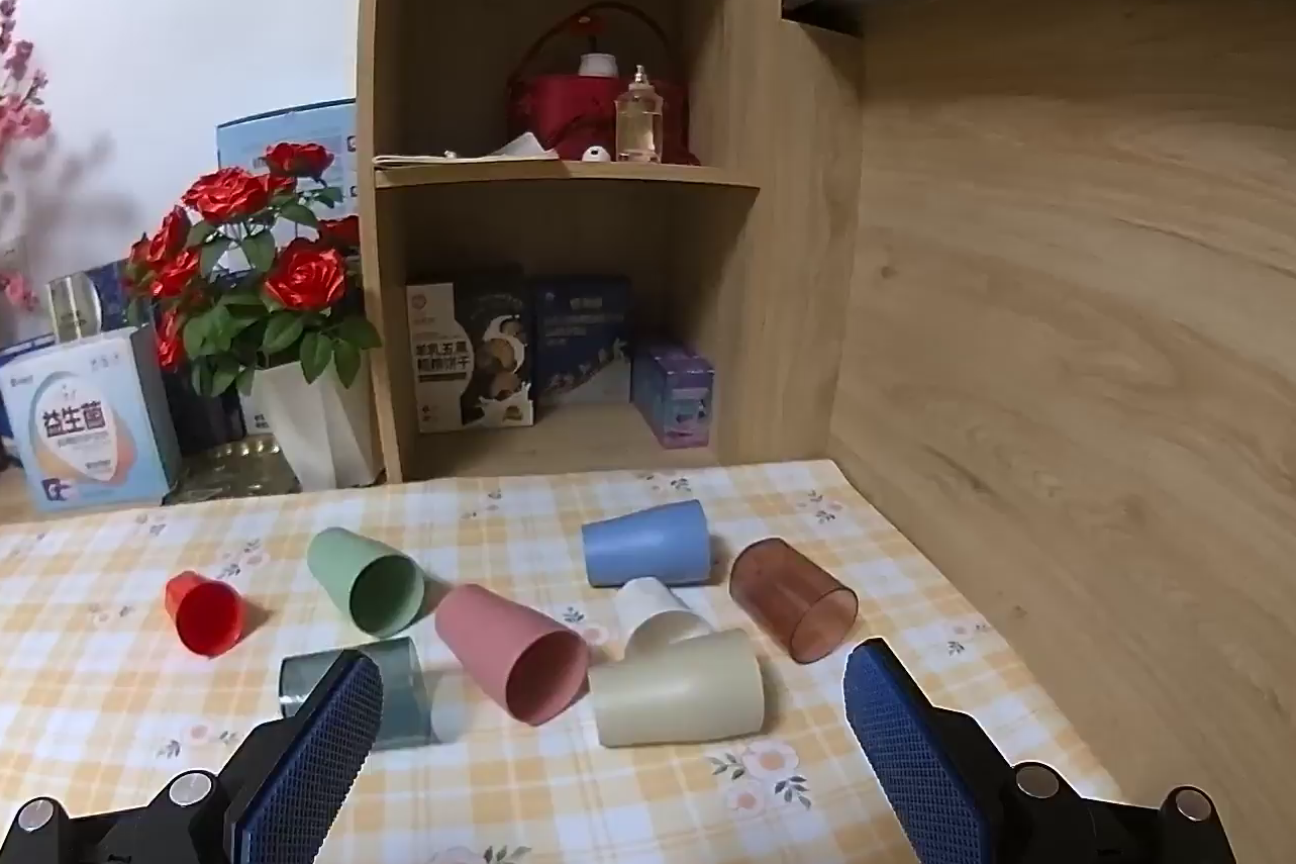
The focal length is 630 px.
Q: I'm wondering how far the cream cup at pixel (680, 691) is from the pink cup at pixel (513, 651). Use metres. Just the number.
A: 0.106
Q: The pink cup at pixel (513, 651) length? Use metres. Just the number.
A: 0.126
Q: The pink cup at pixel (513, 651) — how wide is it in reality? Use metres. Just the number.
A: 0.065
